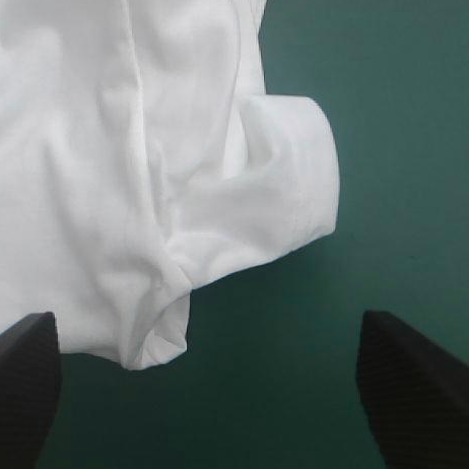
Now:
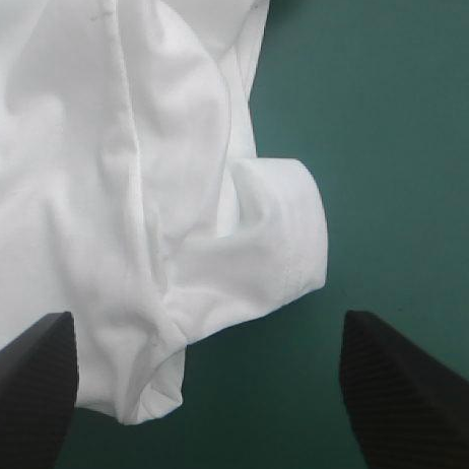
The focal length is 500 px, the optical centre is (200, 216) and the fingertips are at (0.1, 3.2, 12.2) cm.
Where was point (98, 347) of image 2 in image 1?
[101, 292]
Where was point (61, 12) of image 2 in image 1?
out of view
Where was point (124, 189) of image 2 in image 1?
[125, 128]
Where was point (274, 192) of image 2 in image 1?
[285, 131]
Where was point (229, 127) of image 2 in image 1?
[238, 60]
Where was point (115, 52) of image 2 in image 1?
out of view
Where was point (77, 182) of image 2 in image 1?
[76, 121]
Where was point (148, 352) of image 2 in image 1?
[152, 297]
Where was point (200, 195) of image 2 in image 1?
[206, 133]
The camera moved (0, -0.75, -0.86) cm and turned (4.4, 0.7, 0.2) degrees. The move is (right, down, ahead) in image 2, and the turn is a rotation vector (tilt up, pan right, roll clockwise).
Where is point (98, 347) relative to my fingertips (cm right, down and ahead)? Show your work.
In image 1: (101, 292)
Lens distortion: small, but the parallax is too slight for a reliable depth
Depth by eye ≈ 20.0 cm
Right of the camera = (x − centre x) × depth / focal length = (98 − 200) × 20.0 / 500 = -4.1 cm
Down from the camera = (y − centre y) × depth / focal length = (347 − 216) × 20.0 / 500 = 5.2 cm
Offset = (right, down, depth) − fingertips = (-4.1, 5.2, 20.0) − (0.1, 3.2, 12.2) = (-4.2, 2.0, 7.8) cm
Would closing now pinch that exact spot? no
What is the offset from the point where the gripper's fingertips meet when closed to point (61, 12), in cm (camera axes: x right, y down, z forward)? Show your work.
In image 1: out of view, so can't triangulate
Depth by eye ≈ 19.7 cm
Right of the camera ≈ -5.4 cm
Down from the camera ≈ -7.9 cm
Offset = (right, down, depth) − fingertips = (-5.4, -7.9, 19.7) − (0.1, 3.2, 12.2) = (-5.5, -11.1, 7.5) cm
Would closing now pinch that exact spot? no
